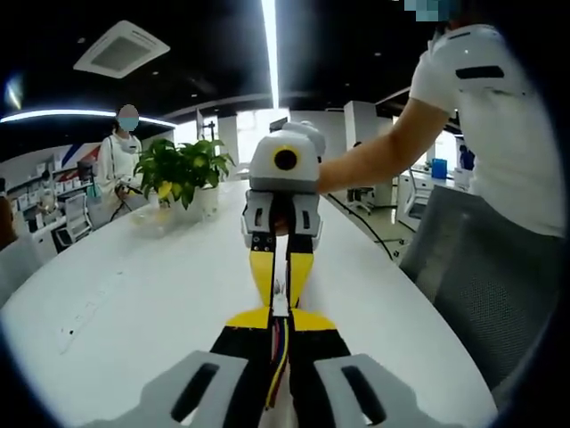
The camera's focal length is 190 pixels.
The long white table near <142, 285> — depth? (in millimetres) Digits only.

279

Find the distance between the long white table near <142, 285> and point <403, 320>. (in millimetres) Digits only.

446

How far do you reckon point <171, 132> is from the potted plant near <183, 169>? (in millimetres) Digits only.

6269

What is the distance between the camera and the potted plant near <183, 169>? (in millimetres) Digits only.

540

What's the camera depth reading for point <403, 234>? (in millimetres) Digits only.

2342

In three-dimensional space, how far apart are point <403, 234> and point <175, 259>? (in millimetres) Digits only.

2829

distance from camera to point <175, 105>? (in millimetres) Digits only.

3718

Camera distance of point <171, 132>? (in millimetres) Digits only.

4979

